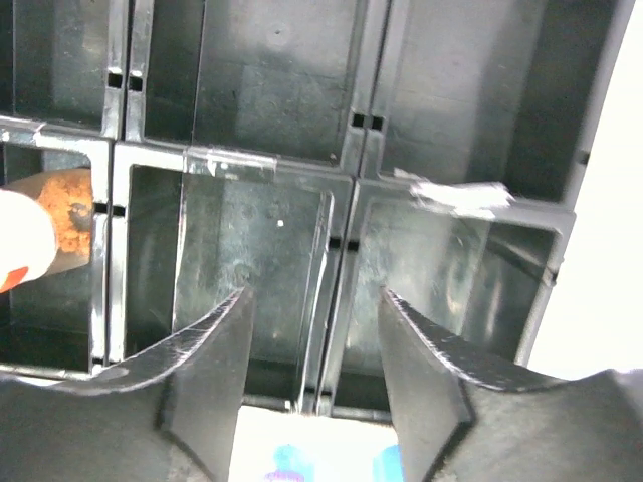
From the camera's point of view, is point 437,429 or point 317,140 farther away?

Point 317,140 is deeper.

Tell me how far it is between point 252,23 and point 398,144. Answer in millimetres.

128 mm

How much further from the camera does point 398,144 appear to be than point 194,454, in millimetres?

It's 205 mm farther away.

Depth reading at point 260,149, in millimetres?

Its depth is about 276 mm.

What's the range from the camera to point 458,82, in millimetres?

About 271 mm from the camera.

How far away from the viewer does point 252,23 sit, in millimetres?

The depth is 260 mm.

